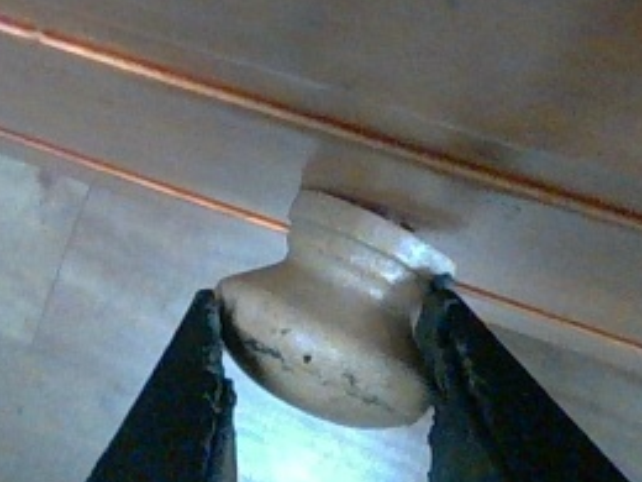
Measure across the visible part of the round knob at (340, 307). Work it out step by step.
Actual span: about 2.0 cm
Edges: (297, 406), (381, 216)
Span in pixels = sqrt((381 - 297)^2 + (406 - 216)^2) = 208 px
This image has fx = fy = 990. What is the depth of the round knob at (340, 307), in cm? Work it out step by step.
Distance from the camera = focal length * actual span / span in pixels = 990 * 2.0 / 208 = 9.5 cm
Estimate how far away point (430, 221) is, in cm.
9.2
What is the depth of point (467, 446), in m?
0.08
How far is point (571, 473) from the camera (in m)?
0.07
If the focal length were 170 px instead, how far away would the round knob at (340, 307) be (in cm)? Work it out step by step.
Distance from the camera = focal length * actual span / span in pixels = 170 * 2.0 / 208 = 1.6 cm
